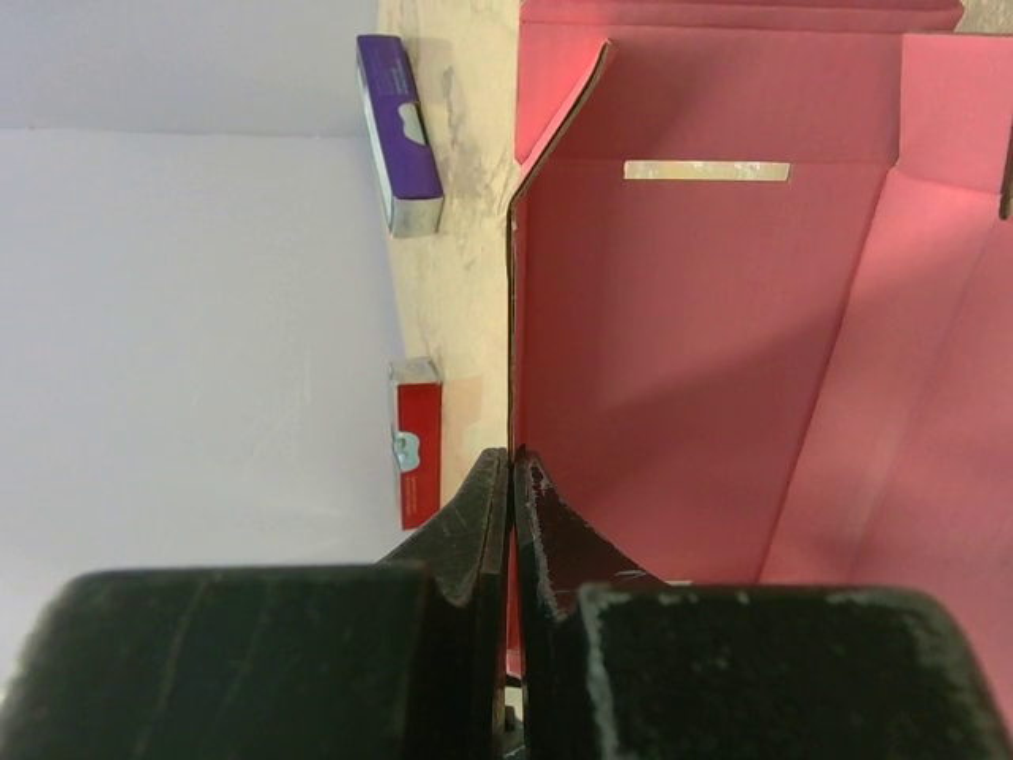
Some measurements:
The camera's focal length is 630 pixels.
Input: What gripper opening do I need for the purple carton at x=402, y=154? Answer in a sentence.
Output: It's about 1.7 in across.
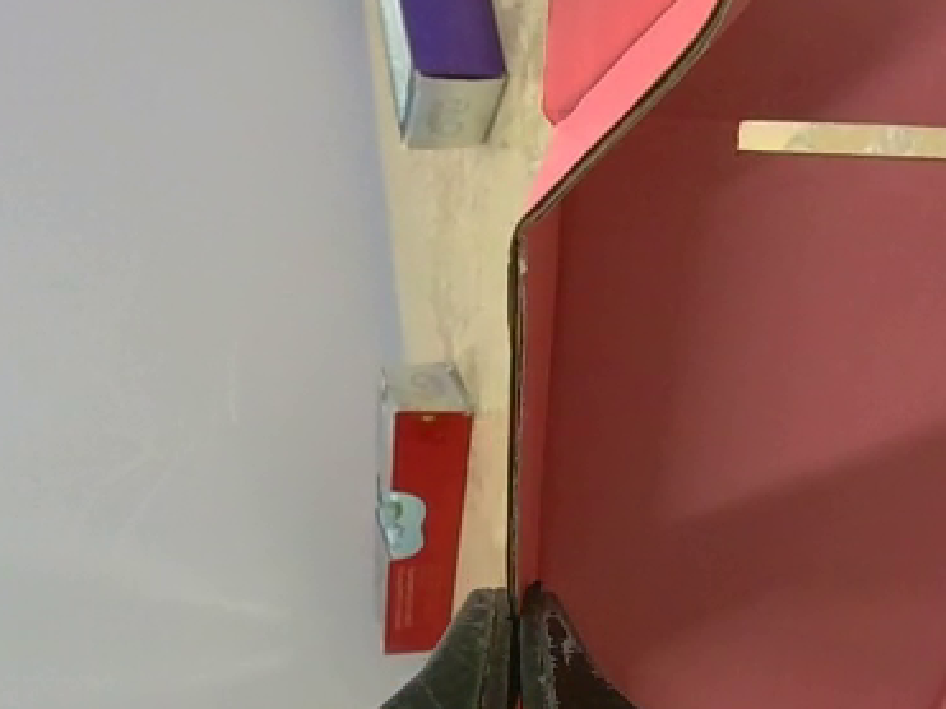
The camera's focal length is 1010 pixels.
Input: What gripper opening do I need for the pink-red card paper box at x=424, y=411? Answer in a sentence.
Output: It's about 1.8 in across.
